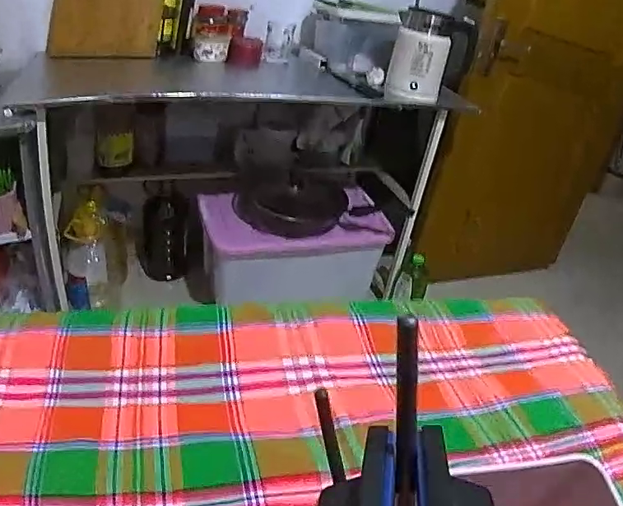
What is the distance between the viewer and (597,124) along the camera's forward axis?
1.68 metres

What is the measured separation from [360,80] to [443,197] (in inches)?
19.97

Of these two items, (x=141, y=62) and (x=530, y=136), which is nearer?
(x=141, y=62)

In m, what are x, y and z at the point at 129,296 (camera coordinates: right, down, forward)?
(-0.599, 0.128, 1.577)

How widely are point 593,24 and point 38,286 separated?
1.88 m

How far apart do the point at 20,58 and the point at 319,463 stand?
4.691ft

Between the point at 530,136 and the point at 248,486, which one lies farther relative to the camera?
the point at 530,136

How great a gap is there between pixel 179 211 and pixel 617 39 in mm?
1623

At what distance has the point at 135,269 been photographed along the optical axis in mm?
1687

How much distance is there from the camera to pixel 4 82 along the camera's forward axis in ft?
3.54

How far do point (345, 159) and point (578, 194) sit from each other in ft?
3.37

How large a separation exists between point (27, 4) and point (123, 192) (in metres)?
0.67

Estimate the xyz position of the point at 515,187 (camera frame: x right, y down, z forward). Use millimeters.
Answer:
(724, -250, 1708)

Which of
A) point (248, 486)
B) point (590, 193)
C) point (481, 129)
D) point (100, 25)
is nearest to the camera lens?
point (248, 486)

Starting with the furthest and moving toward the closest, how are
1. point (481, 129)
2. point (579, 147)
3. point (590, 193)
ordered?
point (590, 193)
point (579, 147)
point (481, 129)

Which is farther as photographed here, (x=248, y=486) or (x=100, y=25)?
(x=100, y=25)

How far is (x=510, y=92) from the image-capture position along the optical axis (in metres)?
1.45

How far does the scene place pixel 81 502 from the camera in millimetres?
298

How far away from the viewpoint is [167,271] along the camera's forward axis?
5.437 ft

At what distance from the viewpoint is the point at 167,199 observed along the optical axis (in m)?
1.53

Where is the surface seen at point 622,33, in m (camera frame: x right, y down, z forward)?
(1.070, -0.844, 1.457)

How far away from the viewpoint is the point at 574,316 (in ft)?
5.99

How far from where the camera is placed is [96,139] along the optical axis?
1.32 meters
